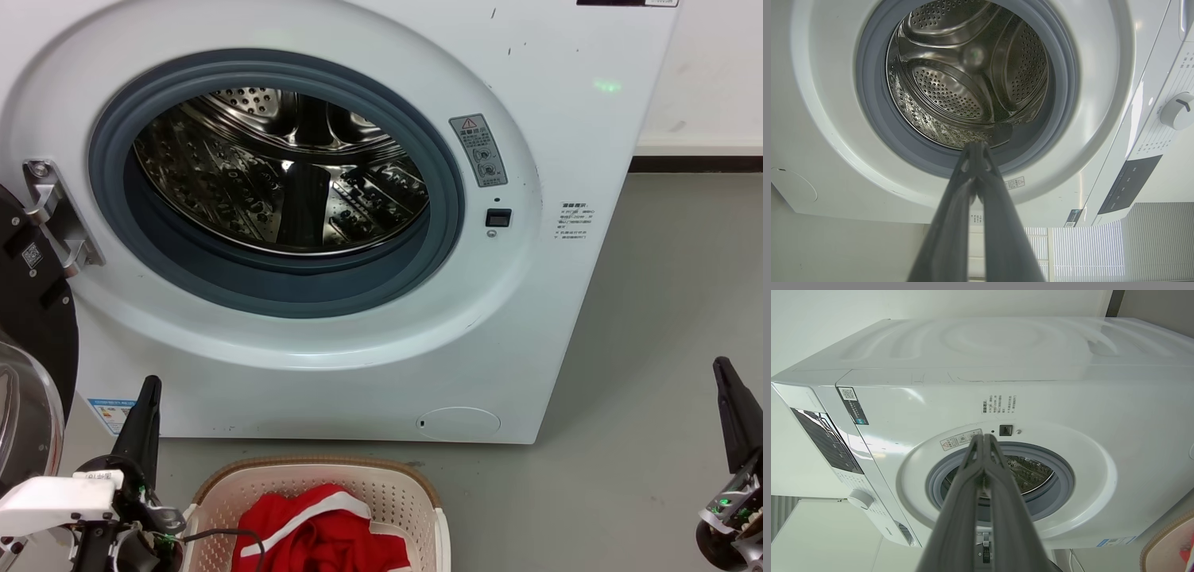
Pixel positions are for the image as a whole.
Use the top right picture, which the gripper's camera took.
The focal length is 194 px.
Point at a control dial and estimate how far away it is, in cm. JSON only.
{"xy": [1180, 111], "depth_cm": 27.1}
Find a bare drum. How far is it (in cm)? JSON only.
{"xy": [965, 78], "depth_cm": 68.6}
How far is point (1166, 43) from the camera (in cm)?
24.3
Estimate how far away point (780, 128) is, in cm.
33.6
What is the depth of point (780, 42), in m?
0.257
